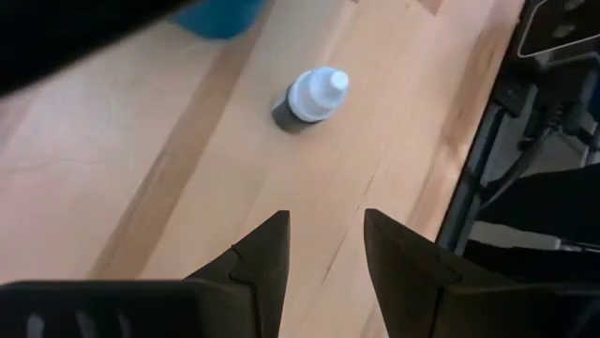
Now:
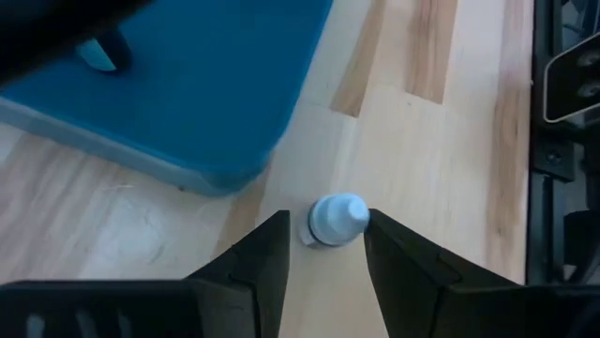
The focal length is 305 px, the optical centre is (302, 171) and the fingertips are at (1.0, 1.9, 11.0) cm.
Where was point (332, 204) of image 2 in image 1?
[316, 75]
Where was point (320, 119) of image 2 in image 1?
out of view
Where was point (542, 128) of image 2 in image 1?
[512, 63]
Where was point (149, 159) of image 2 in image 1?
out of view
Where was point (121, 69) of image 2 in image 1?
out of view
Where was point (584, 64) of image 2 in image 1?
[568, 7]
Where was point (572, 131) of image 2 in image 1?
[534, 70]
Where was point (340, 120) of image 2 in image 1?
[340, 1]
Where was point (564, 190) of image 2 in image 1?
[509, 125]
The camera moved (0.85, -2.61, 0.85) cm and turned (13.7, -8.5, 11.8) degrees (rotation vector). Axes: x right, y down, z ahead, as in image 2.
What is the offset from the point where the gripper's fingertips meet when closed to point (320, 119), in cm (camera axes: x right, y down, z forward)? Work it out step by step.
Same point in image 1: out of view, so can't triangulate
Estimated depth ≈ 15.4 cm
Right of the camera = (x − centre x) × depth / focal length = (320 − 302) × 15.4 / 305 = 0.9 cm
Down from the camera = (y − centre y) × depth / focal length = (119 − 171) × 15.4 / 305 = -2.6 cm
From the fingertips = (right, down, depth) − fingertips = (0.9, -2.6, 15.4) − (1.0, 1.9, 11.0) = (-0.1, -4.5, 4.4) cm
Would the fingertips close on that exact spot? no
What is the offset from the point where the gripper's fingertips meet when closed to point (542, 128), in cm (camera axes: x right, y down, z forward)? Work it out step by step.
Same point in image 1: (512, 63)
Lens distortion: small
With the camera's turn undone = (512, 63) rotated by (-13.7, 8.5, -11.8) degrees = (545, 86)
Shift in y = 86 − 128 = -42 px
Pixels from centre = 86 − 171 = -85 px
Depth = (focal length × move down − pixels from centre × move ahead) / shift = (305 × (-2.61) − (-85) × 0.85) / (-42) = (-796.05 − (-72.25)) / (-42) = -723.8 / (-42) = 17.2 cm
Right of the camera ≈ 13.7 cm
Down from the camera ≈ -2.5 cm
From the fingertips = (right, down, depth) − fingertips = (13.7, -2.5, 17.2) − (1.0, 1.9, 11.0) = (12.7, -4.4, 6.2) cm
Would the fingertips close on that exact spot? no
